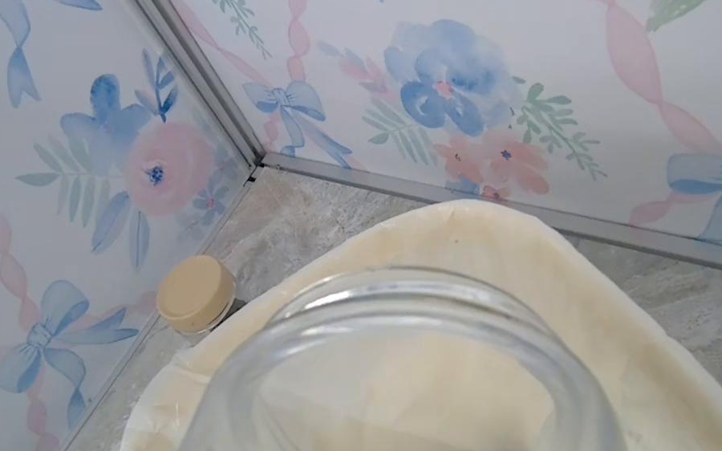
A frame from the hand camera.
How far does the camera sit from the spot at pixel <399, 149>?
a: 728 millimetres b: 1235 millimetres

a

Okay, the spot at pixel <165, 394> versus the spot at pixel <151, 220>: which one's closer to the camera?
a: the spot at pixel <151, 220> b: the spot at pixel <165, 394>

b

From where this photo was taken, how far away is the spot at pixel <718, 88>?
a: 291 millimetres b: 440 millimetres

b

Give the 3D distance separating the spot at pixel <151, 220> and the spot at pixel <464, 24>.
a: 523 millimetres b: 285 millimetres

a

